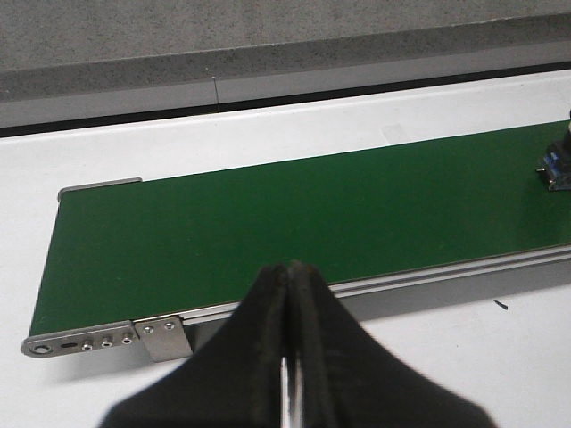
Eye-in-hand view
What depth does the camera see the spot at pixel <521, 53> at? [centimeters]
62.7
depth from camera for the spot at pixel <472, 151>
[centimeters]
44.4
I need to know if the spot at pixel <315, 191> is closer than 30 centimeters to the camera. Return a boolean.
false
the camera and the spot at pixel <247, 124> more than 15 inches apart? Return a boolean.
true
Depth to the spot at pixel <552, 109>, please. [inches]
23.5
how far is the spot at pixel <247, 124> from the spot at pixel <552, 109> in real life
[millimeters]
413
